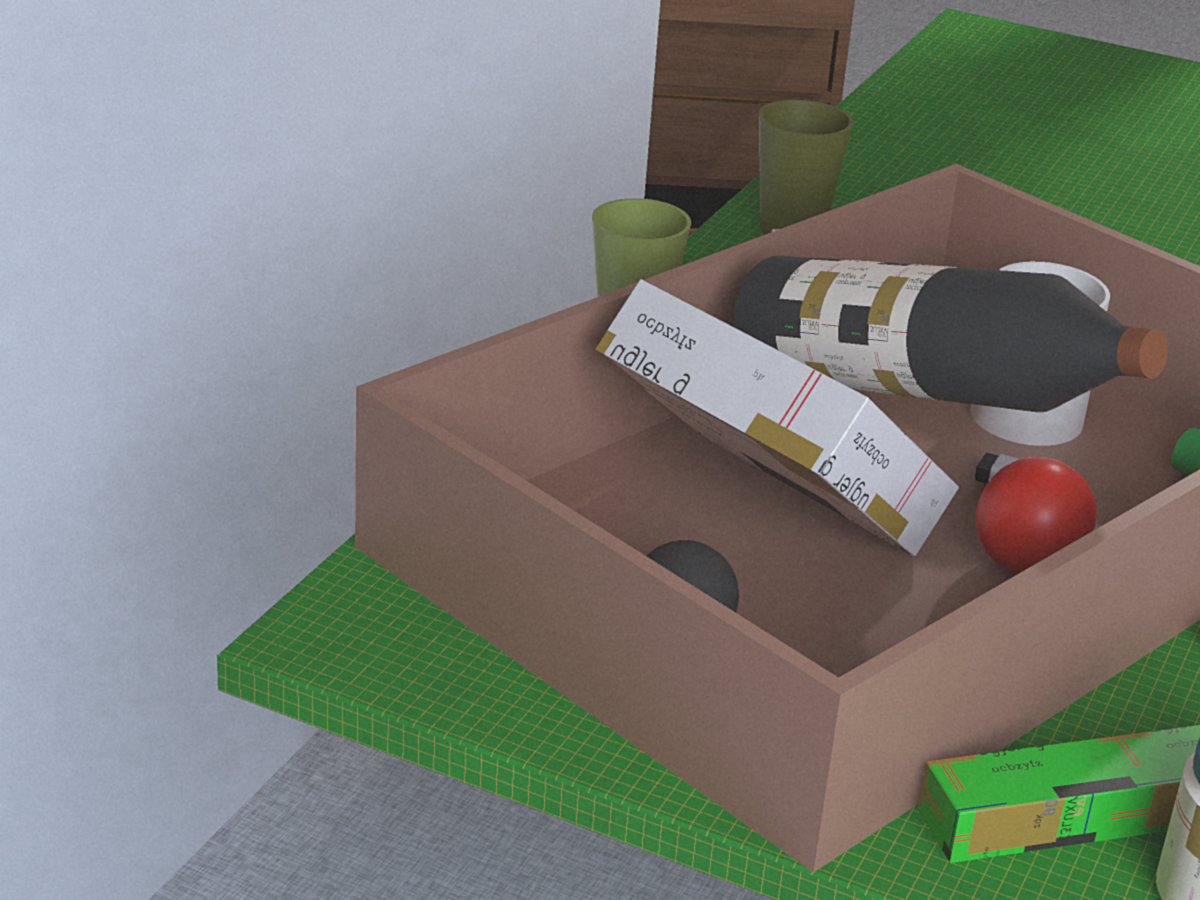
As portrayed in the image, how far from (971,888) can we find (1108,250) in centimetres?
62.4

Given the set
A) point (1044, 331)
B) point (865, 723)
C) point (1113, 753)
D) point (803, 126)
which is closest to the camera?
point (865, 723)

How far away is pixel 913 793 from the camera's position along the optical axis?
1199 mm

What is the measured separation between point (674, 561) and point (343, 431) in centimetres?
89.8

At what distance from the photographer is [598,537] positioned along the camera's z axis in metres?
1.203

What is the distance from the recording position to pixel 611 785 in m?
1.205

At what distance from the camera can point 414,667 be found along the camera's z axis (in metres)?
1.287

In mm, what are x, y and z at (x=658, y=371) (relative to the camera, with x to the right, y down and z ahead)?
(38, -51, 1382)

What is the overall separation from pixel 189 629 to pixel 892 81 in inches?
35.16

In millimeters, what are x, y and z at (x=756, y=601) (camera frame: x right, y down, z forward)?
(100, 97, 1365)

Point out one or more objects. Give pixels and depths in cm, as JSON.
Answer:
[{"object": "bottle", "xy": [943, 330], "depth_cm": 135.7}]

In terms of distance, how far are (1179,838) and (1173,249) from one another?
868mm

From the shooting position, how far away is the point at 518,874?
2093 mm

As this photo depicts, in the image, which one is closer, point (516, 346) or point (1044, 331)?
point (1044, 331)

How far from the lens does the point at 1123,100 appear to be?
7.157 feet

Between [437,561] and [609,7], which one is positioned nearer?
[437,561]

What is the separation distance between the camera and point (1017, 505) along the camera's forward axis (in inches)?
53.78

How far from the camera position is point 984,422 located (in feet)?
5.160
